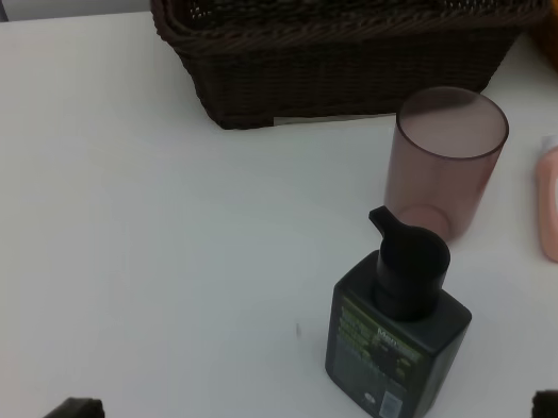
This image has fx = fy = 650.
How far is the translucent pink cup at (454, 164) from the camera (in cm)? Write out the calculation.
Actual size ≈ 6.9 cm
Endpoints: (393, 138), (489, 179)
Apparent size = √((489 − 393)² + (179 − 138)²) = 104 px
Distance = focal length × actual size / apparent size = 650 × 6.9 / 104 = 43.1 cm
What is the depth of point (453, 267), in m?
0.484
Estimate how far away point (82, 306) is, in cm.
45.4
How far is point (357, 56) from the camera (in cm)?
50.8
